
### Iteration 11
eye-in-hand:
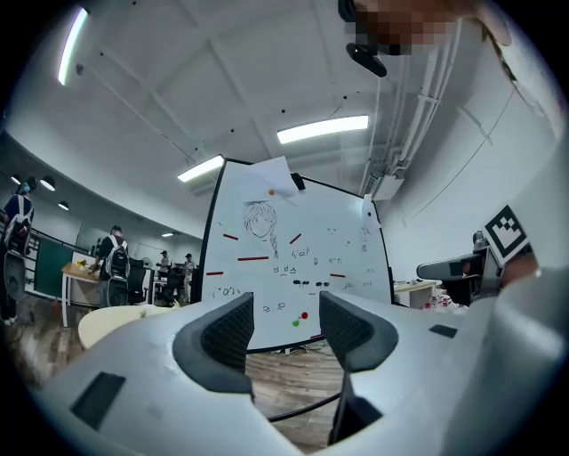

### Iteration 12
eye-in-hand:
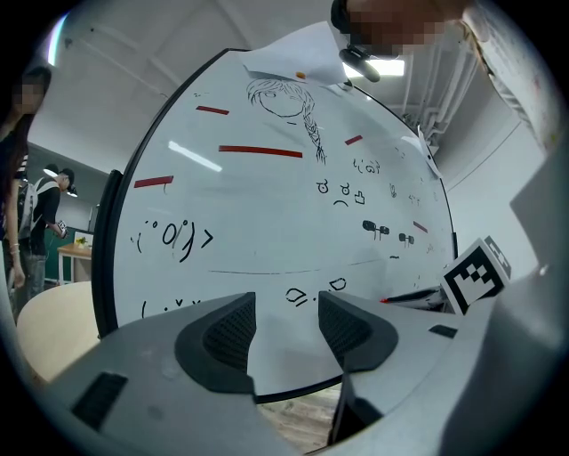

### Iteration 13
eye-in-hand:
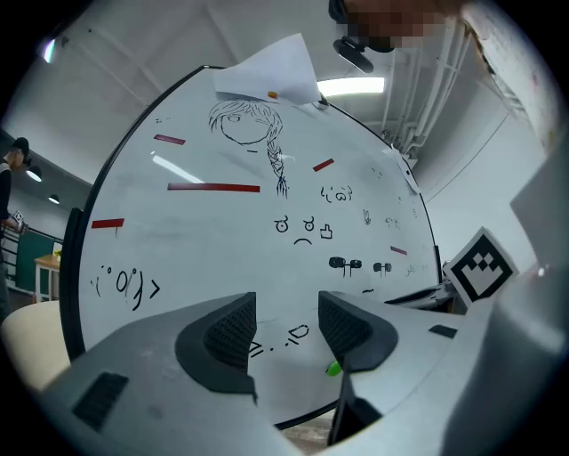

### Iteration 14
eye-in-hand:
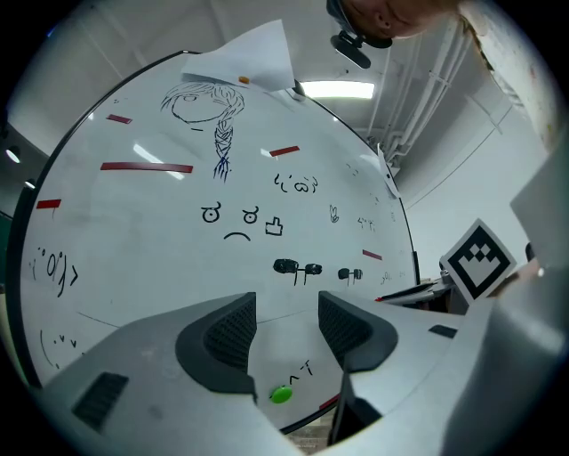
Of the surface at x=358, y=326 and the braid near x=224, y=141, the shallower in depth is the surface at x=358, y=326.
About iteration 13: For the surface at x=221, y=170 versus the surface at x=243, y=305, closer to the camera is the surface at x=243, y=305.
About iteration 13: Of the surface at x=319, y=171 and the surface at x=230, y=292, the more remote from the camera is the surface at x=319, y=171.
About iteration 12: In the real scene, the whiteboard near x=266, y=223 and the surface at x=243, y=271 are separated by 6.4 centimeters, point to point.
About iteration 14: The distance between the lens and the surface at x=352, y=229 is 26.8 centimeters.
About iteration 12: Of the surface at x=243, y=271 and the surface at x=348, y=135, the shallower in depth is the surface at x=243, y=271.
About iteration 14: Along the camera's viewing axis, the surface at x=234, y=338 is 6.2 centimeters out.
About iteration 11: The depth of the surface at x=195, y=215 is 368.7 centimeters.
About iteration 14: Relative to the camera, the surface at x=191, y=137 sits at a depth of 14.3 centimeters.
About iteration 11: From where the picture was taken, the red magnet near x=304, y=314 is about 53.1 centimeters away.
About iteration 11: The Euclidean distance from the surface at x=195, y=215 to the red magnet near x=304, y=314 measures 436.2 centimeters.
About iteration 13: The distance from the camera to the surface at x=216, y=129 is 19.2 centimeters.
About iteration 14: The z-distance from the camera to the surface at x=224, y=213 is 14.6 centimeters.
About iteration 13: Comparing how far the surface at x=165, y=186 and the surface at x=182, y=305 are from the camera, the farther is the surface at x=165, y=186.
